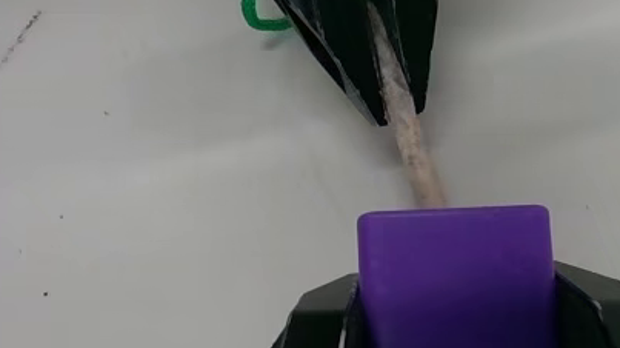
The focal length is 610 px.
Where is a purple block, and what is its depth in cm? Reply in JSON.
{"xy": [459, 293], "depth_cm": 8.3}
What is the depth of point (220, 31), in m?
0.127
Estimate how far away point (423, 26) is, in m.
0.096
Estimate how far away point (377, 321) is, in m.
0.083
